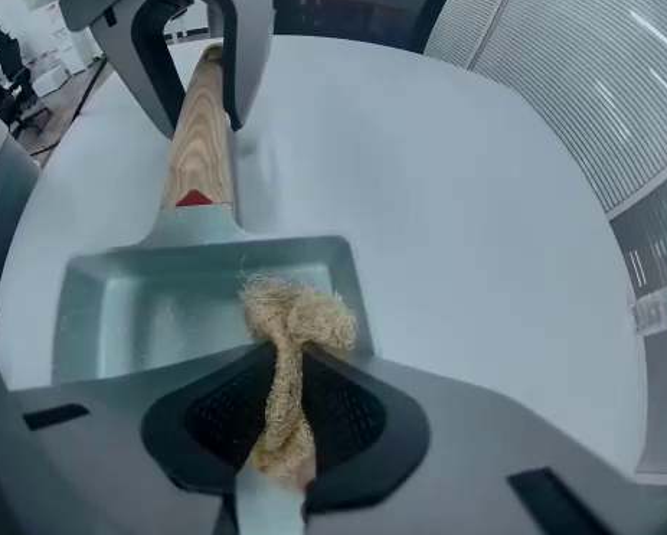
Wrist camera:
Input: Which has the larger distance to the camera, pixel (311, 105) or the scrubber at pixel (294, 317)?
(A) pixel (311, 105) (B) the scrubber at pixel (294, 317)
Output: A
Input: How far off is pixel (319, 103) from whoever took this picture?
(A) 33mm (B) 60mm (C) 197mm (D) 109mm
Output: C
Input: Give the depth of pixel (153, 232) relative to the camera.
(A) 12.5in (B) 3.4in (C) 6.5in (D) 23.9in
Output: B
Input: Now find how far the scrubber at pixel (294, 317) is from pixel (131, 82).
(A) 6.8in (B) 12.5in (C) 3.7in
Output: A
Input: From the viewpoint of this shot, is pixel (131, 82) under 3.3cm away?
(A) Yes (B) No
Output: B
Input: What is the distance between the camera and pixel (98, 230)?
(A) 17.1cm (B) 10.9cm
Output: B
